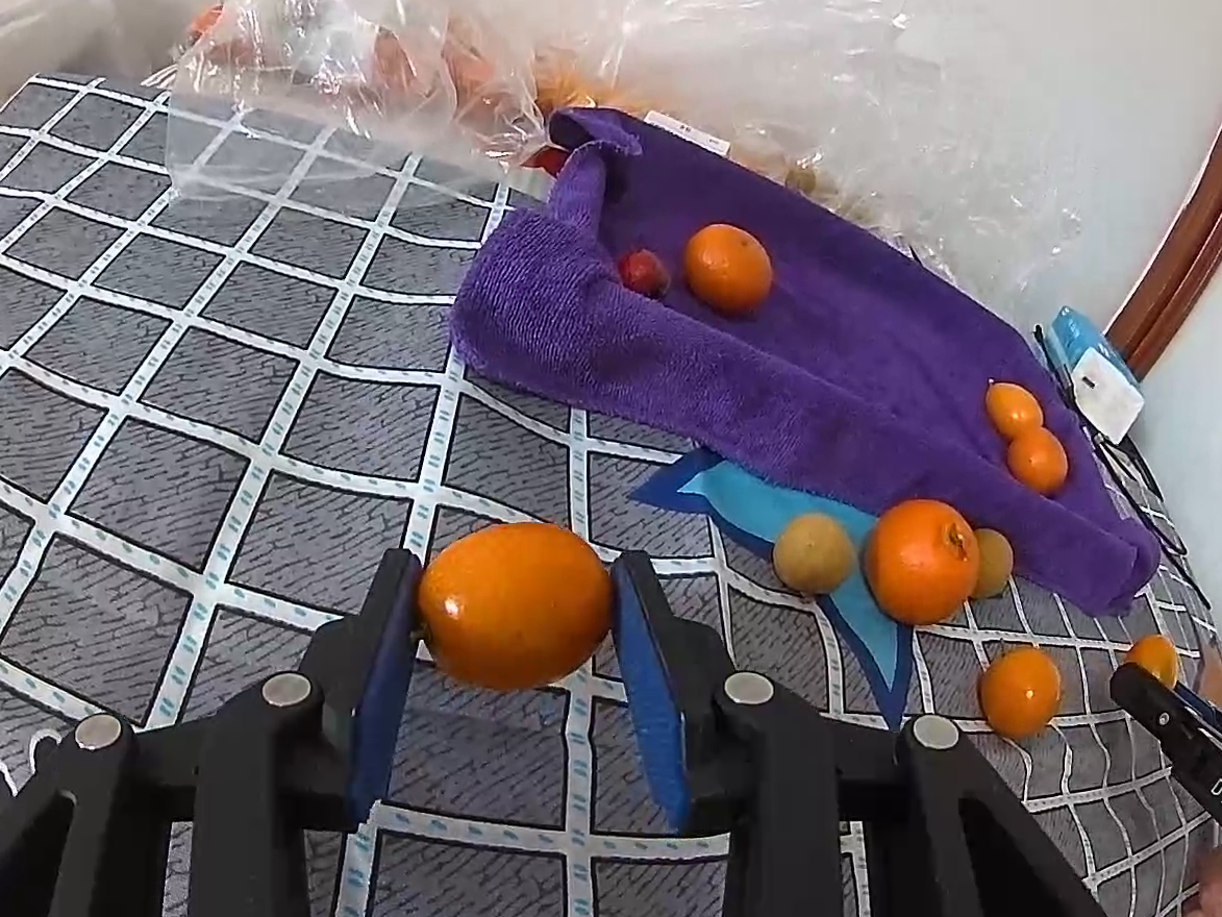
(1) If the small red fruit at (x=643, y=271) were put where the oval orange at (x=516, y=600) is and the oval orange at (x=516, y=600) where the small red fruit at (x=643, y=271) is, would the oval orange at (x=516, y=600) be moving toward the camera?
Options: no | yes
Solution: no
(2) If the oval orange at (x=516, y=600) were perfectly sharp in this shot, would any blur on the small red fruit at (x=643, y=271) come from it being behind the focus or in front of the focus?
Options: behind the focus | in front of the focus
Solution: behind the focus
